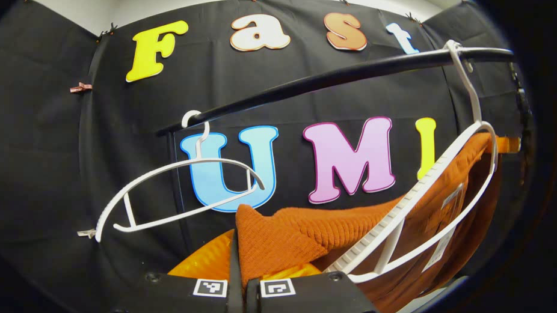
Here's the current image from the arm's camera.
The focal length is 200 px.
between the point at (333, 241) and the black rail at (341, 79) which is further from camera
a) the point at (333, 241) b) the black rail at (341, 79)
b)
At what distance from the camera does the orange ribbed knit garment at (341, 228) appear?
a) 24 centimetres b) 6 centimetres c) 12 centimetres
c)
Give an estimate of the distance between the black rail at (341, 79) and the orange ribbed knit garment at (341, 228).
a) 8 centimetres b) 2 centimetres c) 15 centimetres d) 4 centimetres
c)
